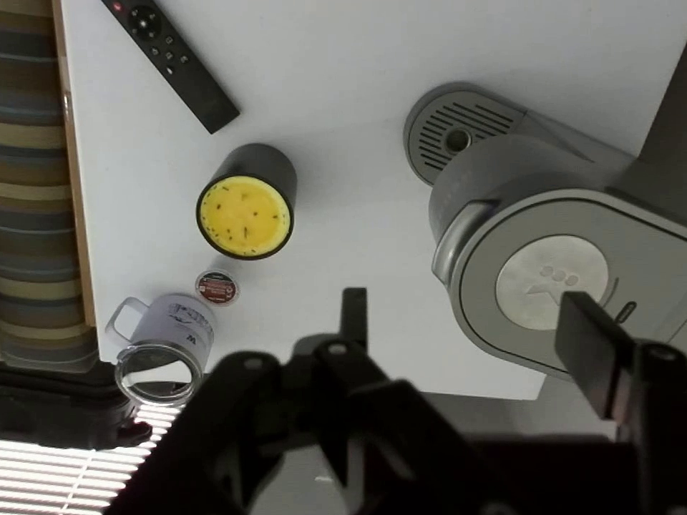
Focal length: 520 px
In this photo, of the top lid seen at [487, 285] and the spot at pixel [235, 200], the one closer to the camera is the top lid seen at [487, 285].
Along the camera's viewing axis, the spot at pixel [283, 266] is 63.7 centimeters out.
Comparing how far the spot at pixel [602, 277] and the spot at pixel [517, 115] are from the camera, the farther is the spot at pixel [517, 115].
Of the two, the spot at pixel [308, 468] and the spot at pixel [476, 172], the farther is the spot at pixel [308, 468].
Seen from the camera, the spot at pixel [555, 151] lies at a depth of 33.8 centimeters.
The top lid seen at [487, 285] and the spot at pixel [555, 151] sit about 11.4 centimeters from each other.
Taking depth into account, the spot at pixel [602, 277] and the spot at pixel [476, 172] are 9.6 centimeters apart.
